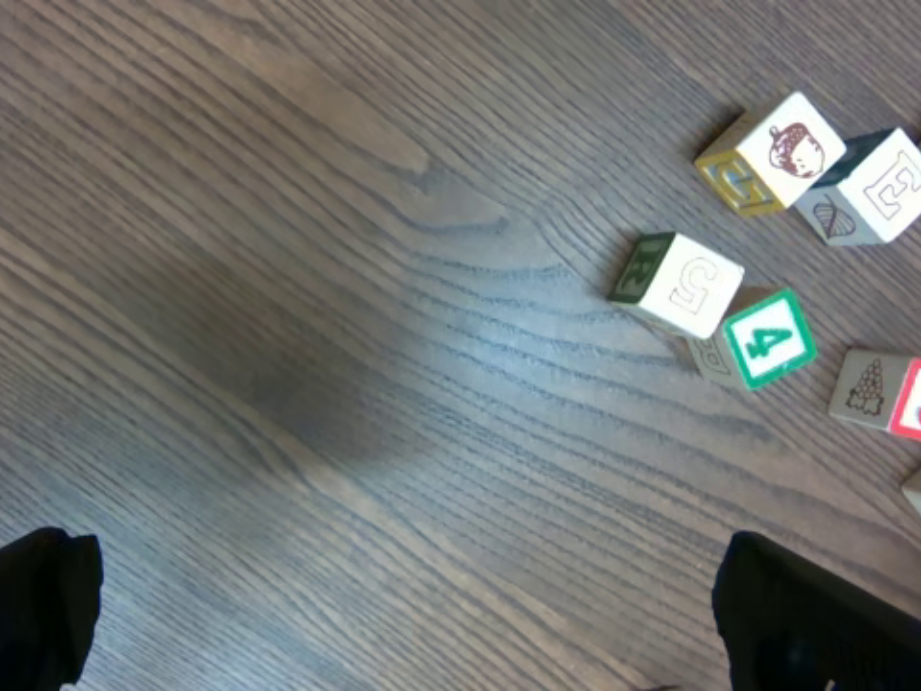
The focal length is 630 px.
jaw tips to the pale picture cube at [883, 185] forward along the gripper's axis (meters): 0.16
required lateral move for the pale picture cube at [883, 185]: right
gripper-frame up/down to the pale picture cube at [883, 185] (meters): up 0.03
